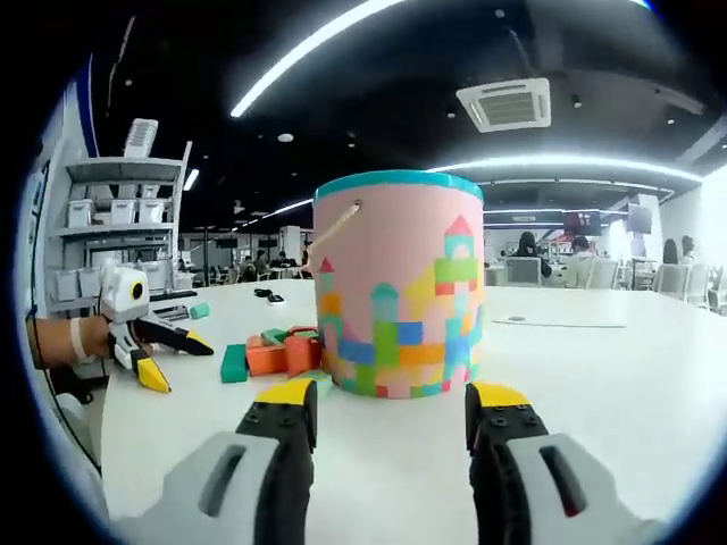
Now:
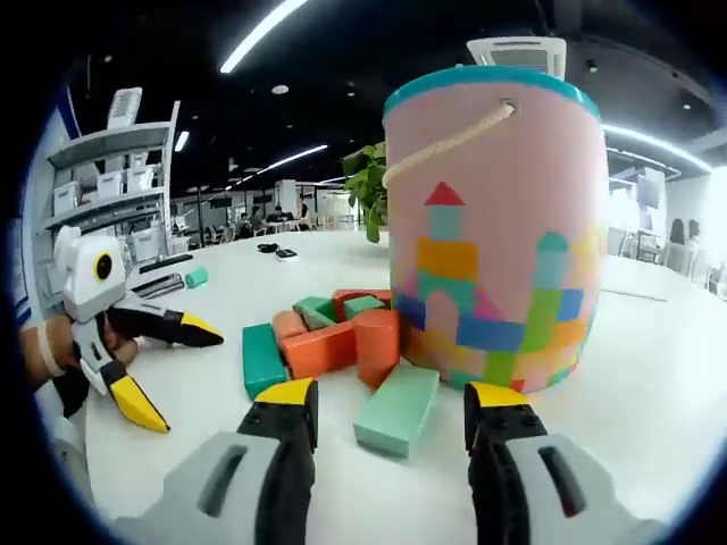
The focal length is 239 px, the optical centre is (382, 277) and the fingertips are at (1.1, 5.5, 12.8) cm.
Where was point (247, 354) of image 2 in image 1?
[226, 361]
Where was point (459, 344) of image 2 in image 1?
[339, 358]
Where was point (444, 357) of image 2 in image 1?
[334, 366]
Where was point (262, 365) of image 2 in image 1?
[235, 368]
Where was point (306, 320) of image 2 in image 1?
[264, 342]
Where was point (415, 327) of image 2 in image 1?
[323, 348]
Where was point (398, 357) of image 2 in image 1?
[310, 365]
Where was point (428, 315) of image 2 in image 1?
[325, 339]
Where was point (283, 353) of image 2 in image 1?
[247, 360]
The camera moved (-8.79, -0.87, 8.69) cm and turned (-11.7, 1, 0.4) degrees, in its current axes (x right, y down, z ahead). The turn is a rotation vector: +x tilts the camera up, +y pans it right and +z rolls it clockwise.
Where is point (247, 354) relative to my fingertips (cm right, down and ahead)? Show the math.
In image 1: (226, 361)
Lens distortion: too large to triangulate
Depth ≈ 15.3 cm
Right of the camera ≈ -10.2 cm
Down from the camera ≈ 5.9 cm
From the fingertips = (right, down, depth) - fingertips = (-10.2, 5.9, 15.3) - (1.1, 5.5, 12.8) = (-11.3, 0.4, 2.5) cm
Would closing now pinch that exact spot? no
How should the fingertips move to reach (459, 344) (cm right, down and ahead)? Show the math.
In image 1: (339, 358)
Lens distortion: small
Without the rotation = (339, 358) rotated by (11.7, -1, -0.4) degrees = (337, 307)
Disparity in x = 337 - 459 = -122 px
Pixels from centre = 337 - 382 = -45 px
Depth = (focal length · move right - pixels from centre · move ahead) / disparity = (239 · (-8.79) - (-45) · 8.69) / (-122) = (-2100.81 - (-391.05)) / (-122) = -1709.76 / (-122) = 14.0 cm
Right of the camera ≈ 4.8 cm
Down from the camera ≈ 4.2 cm
From the fingertips = (right, down, depth) - fingertips = (4.8, 4.2, 14.0) - (1.1, 5.5, 12.8) = (3.7, -1.3, 1.2) cm
Would closing now pinch that exact spot? maybe
